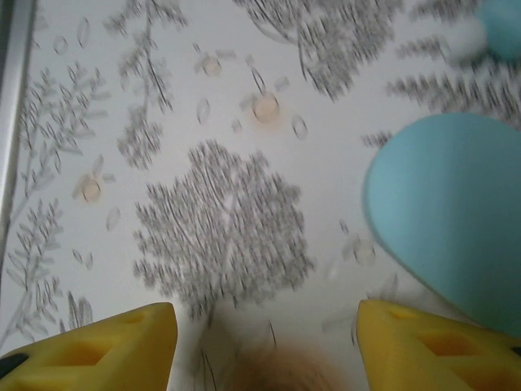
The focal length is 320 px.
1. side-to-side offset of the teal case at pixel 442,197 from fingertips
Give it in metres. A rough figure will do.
Right by 0.05 m.
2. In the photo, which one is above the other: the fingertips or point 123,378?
The fingertips.
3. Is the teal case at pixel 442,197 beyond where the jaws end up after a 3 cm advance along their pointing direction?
Nope.
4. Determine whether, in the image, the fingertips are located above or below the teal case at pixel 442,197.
Below.
